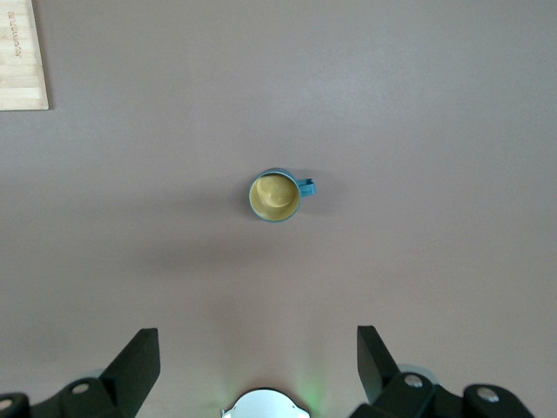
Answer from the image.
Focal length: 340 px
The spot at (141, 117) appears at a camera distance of 60 cm.
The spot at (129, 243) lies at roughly 66 cm from the camera.
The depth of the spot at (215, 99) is 59 cm.
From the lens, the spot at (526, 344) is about 67 cm away.
